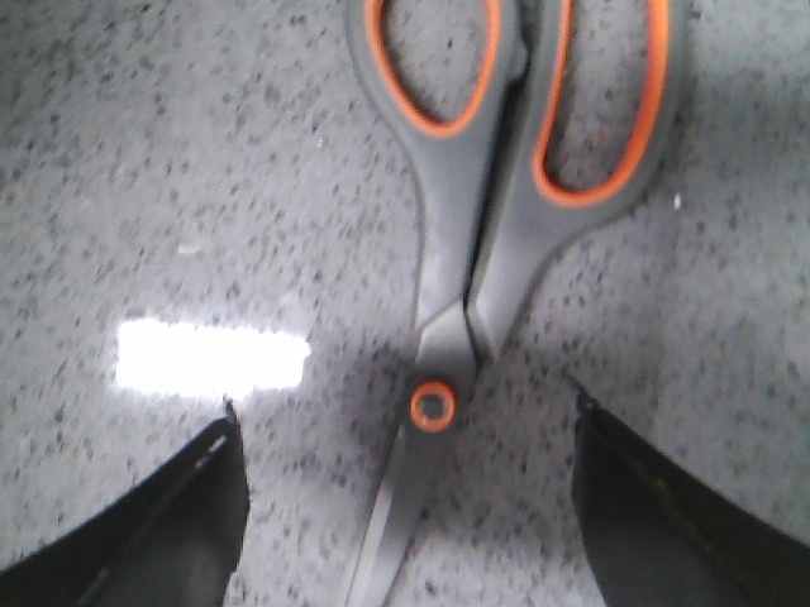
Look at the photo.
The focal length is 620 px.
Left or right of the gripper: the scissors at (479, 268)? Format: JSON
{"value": "right"}
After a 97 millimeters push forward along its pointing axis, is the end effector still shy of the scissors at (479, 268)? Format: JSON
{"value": false}
